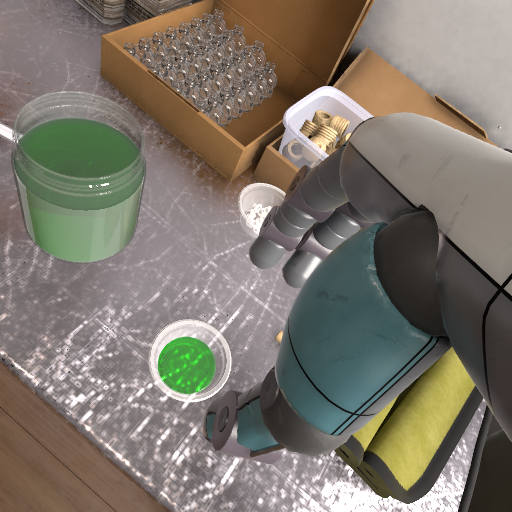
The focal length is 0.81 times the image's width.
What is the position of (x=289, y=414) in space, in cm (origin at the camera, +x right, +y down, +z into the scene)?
(0.9, 4.5, 11.8)

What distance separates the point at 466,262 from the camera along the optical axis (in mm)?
80

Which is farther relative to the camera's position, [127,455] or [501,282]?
[127,455]

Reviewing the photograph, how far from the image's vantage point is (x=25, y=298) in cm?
33.2

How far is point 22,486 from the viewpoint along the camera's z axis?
867 mm

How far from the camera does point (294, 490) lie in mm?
326

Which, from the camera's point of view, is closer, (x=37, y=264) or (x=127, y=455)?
(x=127, y=455)

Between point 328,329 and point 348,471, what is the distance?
0.30m

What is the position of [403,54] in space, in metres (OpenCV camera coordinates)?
(0.174, -0.238, 0.493)

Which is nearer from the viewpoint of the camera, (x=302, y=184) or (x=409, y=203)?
(x=409, y=203)

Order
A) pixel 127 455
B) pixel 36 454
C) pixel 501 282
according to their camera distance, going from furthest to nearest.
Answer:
pixel 36 454 → pixel 127 455 → pixel 501 282

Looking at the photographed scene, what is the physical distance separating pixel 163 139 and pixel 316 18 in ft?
0.76

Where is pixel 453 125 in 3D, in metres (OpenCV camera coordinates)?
(0.233, -0.154, 0.493)

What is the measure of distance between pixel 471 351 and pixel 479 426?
0.41m

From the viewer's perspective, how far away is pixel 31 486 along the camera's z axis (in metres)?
0.87

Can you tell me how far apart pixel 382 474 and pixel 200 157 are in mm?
356

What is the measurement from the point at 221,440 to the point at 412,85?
48.2 cm

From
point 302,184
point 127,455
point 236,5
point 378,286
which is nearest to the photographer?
point 378,286

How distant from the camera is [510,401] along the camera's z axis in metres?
0.07

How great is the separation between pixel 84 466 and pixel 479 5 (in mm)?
1063

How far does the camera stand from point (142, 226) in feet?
1.32

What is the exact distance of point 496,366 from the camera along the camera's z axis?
0.07m

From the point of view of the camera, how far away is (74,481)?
35.46 inches
